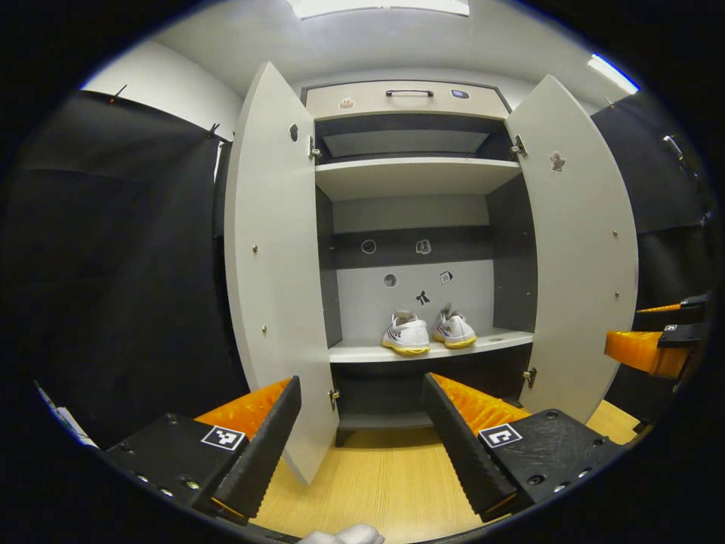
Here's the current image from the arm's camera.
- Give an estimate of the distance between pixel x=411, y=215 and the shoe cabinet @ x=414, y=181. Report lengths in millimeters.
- 145 mm
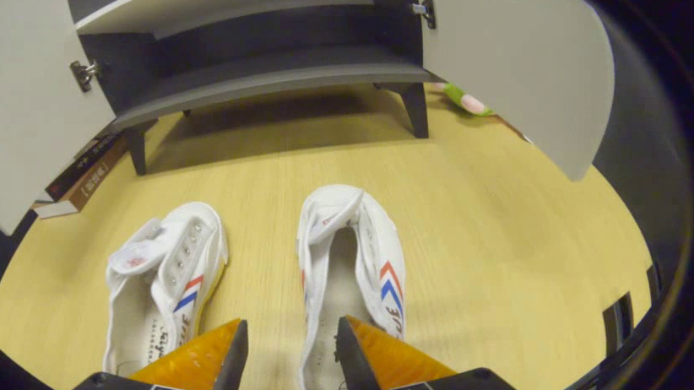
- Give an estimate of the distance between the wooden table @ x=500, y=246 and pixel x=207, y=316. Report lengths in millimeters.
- 303 mm
